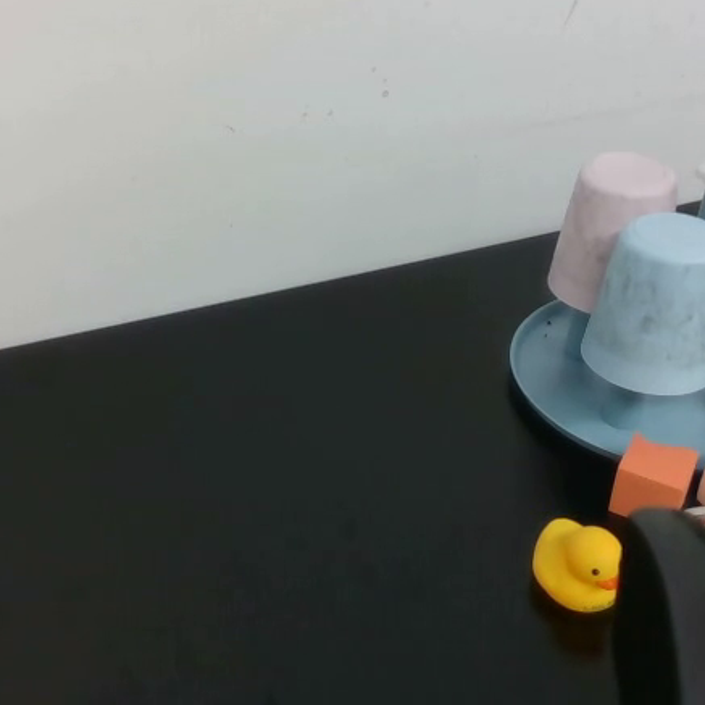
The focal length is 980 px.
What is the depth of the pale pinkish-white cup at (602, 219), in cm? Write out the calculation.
True size ≈ 10.0 cm
Edge pixels: (549, 287), (651, 160)
Size in the image = √((651 - 549)² + (287 - 160)²) = 163 px
Distance = focal length × true size / size in the image = 980 × 10.0 / 163 = 60.1 cm
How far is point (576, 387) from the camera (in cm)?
64.8
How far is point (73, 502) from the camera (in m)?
0.545
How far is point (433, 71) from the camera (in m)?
0.707
